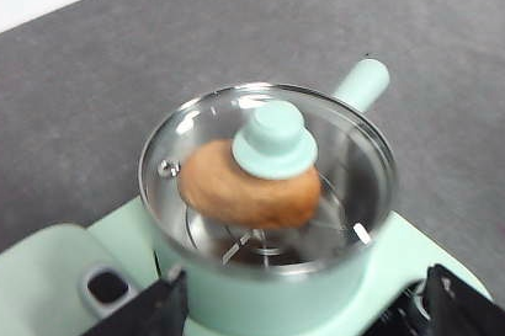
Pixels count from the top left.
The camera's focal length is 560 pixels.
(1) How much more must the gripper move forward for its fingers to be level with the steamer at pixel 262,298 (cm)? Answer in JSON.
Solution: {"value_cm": 16.0}
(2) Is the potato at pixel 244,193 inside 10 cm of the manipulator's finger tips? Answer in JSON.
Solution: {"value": false}
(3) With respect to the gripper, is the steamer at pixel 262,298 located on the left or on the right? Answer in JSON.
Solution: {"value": "left"}
